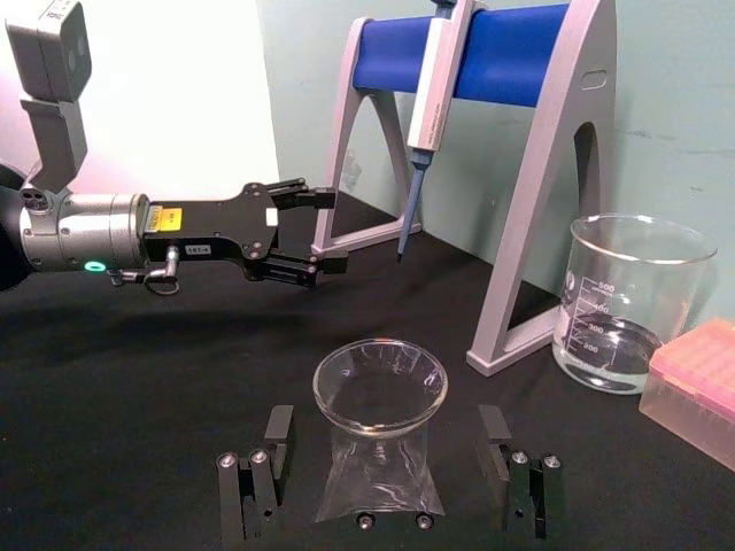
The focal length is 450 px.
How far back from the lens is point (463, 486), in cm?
about 28.2 cm
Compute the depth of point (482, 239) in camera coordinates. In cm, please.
about 56.0 cm
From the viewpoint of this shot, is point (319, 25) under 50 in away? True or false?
true
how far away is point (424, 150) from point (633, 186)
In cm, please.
about 18.2 cm
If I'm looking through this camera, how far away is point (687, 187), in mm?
about 350 mm
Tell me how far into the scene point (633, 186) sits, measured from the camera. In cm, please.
about 38.5 cm
